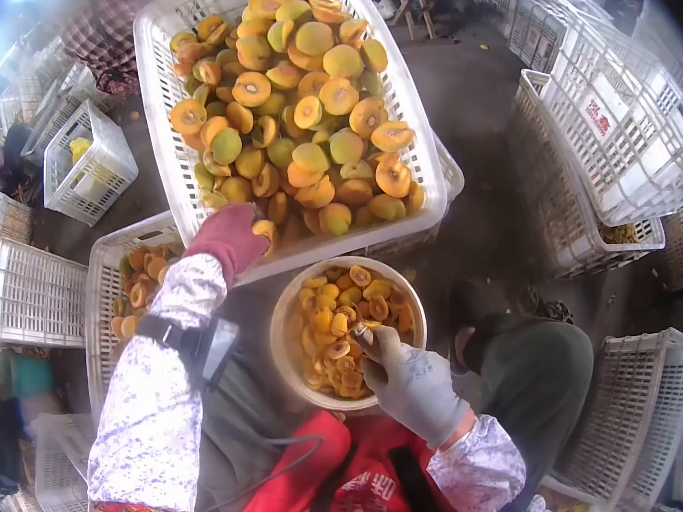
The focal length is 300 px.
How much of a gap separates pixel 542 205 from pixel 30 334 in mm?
1416

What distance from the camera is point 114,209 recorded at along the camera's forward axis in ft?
3.105

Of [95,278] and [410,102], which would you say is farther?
[95,278]

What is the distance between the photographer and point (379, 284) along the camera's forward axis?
521 mm

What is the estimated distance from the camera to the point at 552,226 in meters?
0.592

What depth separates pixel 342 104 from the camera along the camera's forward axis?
1.198 ft

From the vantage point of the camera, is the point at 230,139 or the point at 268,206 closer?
the point at 230,139

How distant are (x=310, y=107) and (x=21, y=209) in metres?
1.861

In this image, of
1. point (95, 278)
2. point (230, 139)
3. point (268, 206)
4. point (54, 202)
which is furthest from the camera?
point (54, 202)

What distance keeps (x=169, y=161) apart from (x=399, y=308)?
1.448ft

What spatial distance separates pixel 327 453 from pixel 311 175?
1.284 feet

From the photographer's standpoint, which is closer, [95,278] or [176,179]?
[176,179]

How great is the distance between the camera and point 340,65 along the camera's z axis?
345 mm

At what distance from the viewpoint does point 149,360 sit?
0.676 feet

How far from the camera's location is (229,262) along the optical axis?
1.019 ft

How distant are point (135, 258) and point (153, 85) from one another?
457 millimetres

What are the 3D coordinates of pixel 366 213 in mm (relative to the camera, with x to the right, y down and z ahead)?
(35, -60, 412)

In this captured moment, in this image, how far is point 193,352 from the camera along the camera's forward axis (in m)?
0.236

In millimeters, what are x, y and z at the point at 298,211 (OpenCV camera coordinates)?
(-68, -71, 463)

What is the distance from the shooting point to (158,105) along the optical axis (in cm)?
33.7

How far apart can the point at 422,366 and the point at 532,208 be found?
649mm

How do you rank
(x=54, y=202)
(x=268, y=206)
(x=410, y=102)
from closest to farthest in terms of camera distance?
1. (x=410, y=102)
2. (x=268, y=206)
3. (x=54, y=202)

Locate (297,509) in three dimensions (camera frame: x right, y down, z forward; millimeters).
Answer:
(-41, 316, 266)
